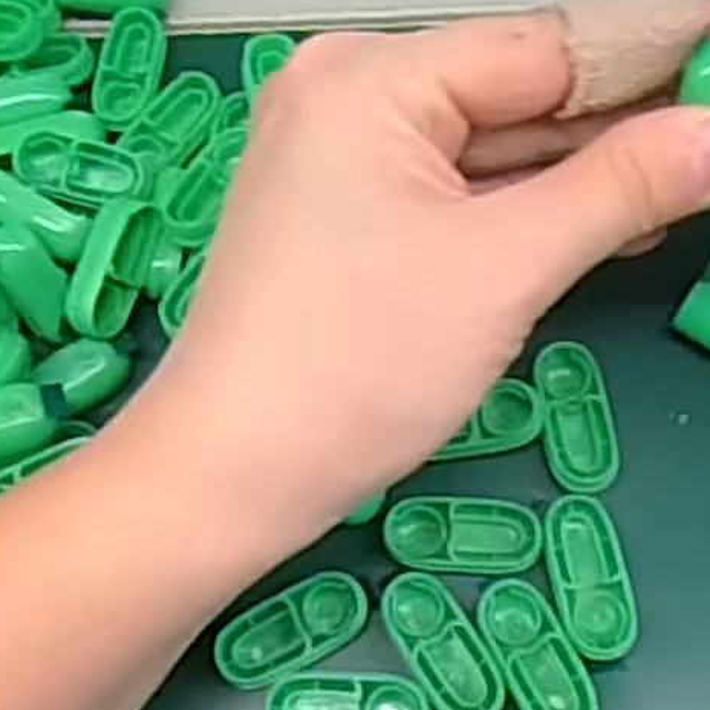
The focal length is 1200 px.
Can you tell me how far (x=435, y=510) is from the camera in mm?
266

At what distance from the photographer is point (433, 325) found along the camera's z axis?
0.648 ft

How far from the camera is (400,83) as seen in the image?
0.650ft

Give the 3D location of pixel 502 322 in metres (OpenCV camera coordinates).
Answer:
(0.025, -0.006, 0.201)

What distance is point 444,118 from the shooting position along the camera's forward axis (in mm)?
203

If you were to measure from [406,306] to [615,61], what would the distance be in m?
0.06

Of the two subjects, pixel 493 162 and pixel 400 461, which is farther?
pixel 493 162

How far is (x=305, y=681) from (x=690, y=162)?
0.13m

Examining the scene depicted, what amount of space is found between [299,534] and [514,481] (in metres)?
0.09

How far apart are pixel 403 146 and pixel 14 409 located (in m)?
0.11

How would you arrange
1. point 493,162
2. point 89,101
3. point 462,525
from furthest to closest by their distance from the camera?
point 89,101, point 462,525, point 493,162

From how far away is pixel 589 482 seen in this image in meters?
0.27

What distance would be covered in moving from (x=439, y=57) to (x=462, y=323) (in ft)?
0.15

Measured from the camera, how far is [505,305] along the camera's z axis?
7.87 inches

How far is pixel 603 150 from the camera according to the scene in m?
0.21

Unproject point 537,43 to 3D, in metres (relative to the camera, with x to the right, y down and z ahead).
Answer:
(0.032, -0.054, 0.204)

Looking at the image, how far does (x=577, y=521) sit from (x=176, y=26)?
0.17 metres

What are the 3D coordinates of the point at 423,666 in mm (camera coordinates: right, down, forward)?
(14, 65, 258)

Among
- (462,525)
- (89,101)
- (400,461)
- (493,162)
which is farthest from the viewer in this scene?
(89,101)

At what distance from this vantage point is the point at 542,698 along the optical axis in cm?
25.4

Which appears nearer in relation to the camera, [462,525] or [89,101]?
[462,525]

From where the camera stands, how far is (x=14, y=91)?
0.31 metres
